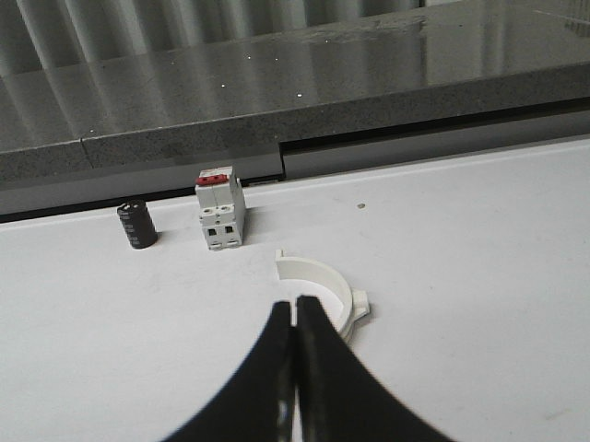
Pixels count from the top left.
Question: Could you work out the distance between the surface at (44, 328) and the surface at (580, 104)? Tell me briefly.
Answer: Somewhere around 63 centimeters.

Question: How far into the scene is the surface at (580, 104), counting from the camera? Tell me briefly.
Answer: Roughly 55 centimeters from the viewpoint.

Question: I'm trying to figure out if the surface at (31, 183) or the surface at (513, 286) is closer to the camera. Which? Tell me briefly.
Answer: The surface at (513, 286), it seems.

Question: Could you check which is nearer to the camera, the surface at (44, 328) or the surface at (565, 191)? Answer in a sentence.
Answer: I'd say the surface at (44, 328).

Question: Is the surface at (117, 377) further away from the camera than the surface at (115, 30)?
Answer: No

